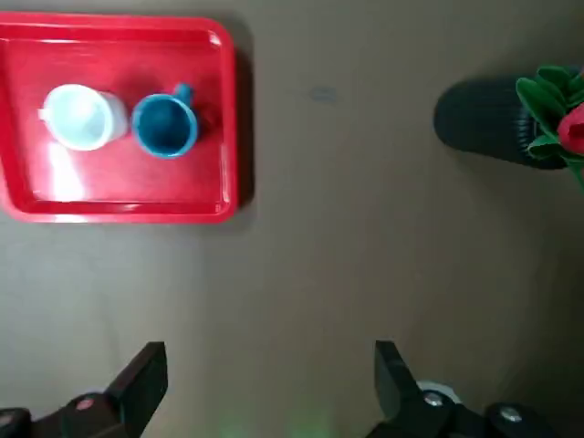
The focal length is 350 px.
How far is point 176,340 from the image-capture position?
59.9cm

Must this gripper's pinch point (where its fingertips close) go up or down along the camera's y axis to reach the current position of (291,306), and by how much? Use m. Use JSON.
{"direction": "down", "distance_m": 0.087}

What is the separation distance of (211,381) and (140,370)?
0.572m

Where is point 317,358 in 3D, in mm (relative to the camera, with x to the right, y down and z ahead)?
(42, 242, 619)

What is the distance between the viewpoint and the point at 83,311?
577mm

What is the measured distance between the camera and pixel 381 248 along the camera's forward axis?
0.560 metres

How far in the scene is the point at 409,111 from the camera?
0.497m

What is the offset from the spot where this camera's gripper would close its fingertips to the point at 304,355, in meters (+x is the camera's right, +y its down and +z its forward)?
(0.028, 0.181, 0.461)

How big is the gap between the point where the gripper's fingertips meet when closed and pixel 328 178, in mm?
390

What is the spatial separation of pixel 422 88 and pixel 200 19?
1.001ft

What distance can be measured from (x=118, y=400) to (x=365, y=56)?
1.585 feet

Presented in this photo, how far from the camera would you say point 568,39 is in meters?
0.474

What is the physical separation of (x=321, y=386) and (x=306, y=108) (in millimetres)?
482

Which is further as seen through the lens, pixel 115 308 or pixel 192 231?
pixel 115 308

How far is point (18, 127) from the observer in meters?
0.487

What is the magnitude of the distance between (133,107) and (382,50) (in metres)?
0.348

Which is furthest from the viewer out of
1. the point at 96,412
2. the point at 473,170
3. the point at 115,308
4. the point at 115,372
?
the point at 115,372

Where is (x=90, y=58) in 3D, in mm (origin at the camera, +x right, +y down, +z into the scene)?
(-268, -215, 464)

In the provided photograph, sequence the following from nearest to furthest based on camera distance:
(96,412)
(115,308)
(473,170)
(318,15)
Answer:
1. (96,412)
2. (318,15)
3. (473,170)
4. (115,308)

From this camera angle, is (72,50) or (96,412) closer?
(96,412)

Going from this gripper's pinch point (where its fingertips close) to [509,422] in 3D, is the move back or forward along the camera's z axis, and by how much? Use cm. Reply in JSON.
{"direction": "back", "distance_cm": 7.0}

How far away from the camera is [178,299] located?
22.68 inches

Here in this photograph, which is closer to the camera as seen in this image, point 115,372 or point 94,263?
point 94,263

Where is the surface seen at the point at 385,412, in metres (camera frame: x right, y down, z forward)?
(0.032, 0.067, 0.123)

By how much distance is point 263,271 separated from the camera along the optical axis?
56.5 cm

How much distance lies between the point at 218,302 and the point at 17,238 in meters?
0.320

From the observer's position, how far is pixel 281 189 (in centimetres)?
52.5
